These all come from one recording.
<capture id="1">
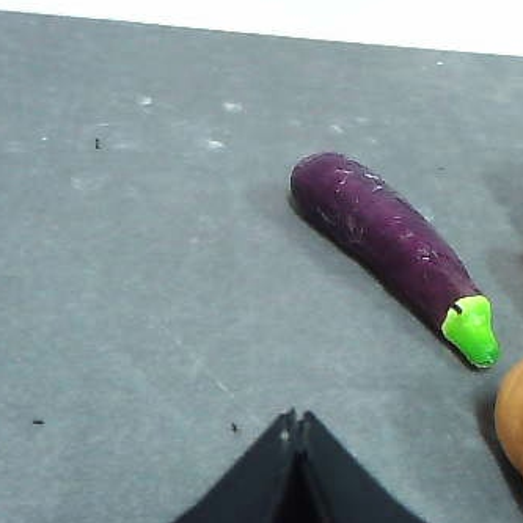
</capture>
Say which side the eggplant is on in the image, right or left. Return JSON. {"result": "right"}
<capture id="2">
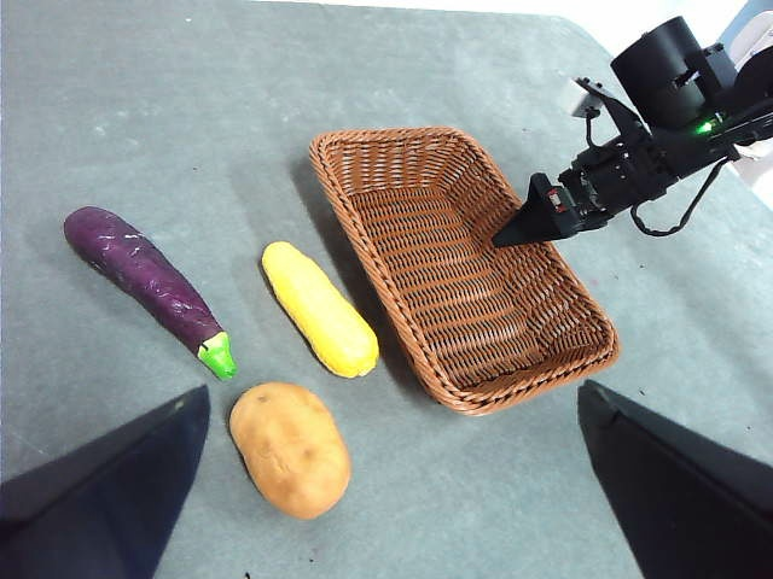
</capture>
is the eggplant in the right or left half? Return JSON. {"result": "left"}
